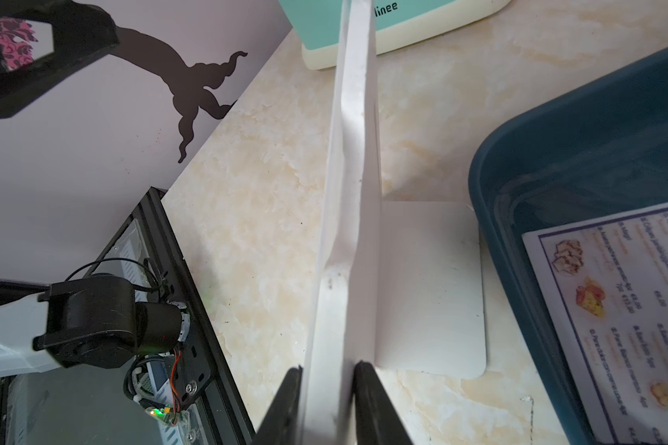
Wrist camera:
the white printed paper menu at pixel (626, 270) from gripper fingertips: 0.242 meters
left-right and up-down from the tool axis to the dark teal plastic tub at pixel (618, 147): right by 0.234 meters, up by 0.046 meters
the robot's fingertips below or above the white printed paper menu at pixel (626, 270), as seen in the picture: below
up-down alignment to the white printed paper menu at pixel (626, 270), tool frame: down by 0.025 meters
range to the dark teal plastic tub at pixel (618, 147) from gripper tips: 0.287 meters
